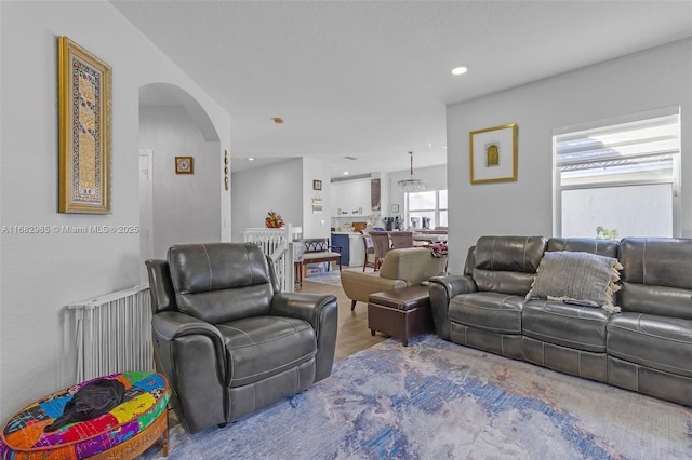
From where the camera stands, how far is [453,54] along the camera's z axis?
2949mm

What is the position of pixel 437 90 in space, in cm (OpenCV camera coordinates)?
(102, -157, 376)

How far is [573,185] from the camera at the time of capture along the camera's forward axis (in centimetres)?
353

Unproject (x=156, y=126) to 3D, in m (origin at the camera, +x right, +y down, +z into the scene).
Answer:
(-2.42, -1.32, 4.28)

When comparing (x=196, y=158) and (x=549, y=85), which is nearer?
(x=549, y=85)

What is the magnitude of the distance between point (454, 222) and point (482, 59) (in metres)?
1.90

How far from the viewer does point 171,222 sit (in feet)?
14.0

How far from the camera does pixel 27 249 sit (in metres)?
1.66

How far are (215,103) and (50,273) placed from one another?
2.88 m

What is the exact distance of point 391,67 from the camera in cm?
319

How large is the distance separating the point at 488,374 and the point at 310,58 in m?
2.99

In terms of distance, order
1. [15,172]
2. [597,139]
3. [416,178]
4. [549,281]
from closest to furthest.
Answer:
1. [15,172]
2. [549,281]
3. [597,139]
4. [416,178]

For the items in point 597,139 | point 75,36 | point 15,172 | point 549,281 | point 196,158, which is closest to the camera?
point 15,172

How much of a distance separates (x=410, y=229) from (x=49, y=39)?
26.2 ft

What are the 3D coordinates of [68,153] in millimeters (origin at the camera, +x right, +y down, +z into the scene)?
(-1522, -418, 1844)

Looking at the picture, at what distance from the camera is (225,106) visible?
421 centimetres

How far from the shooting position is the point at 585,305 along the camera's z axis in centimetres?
257

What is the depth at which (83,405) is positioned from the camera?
1427 millimetres

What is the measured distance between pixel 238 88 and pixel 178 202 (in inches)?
64.4

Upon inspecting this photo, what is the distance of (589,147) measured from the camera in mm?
3434

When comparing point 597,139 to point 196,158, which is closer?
point 597,139

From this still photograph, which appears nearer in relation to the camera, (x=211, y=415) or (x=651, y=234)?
(x=211, y=415)

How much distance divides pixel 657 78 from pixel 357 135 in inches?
150
